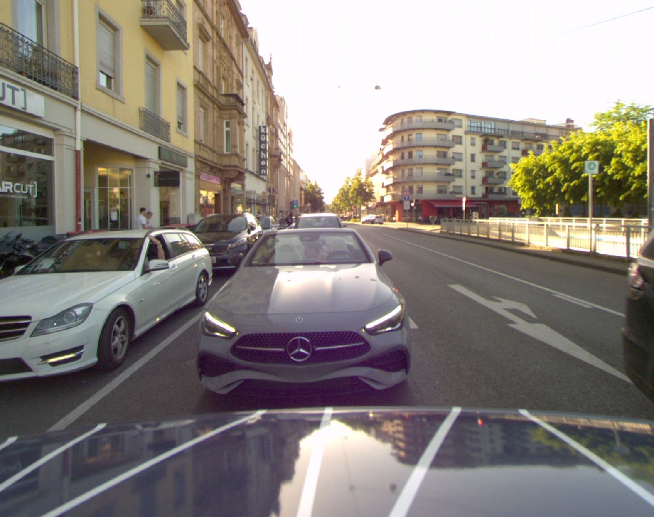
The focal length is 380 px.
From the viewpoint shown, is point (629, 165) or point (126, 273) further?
point (629, 165)

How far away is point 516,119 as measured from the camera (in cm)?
6532

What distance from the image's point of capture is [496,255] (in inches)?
592

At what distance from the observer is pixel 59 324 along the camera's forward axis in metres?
3.60

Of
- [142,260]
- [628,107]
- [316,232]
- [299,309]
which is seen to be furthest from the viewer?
[628,107]

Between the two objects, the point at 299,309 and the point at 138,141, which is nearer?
the point at 299,309

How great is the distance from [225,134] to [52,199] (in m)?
15.2

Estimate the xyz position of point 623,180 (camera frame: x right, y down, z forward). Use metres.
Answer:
(21.05, -5.54, 26.24)

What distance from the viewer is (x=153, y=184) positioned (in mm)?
14452

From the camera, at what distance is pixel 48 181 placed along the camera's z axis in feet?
31.0

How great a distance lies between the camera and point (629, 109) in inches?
1546

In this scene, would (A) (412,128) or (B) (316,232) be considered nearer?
(B) (316,232)

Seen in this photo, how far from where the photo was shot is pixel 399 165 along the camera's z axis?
62.1 m

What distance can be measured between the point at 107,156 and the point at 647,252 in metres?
14.9

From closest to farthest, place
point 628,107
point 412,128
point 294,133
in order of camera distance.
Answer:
point 628,107 → point 412,128 → point 294,133

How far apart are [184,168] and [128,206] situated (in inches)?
130

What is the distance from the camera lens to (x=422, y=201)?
199 ft

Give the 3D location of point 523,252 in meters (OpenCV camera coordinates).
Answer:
(7.82, -0.25, 15.03)

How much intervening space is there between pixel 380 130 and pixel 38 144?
229 feet

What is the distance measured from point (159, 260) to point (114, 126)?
7311 millimetres

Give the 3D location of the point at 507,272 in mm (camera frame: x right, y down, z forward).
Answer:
(5033, 376, 10596)

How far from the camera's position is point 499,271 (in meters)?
10.9

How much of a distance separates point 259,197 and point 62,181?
2763 cm
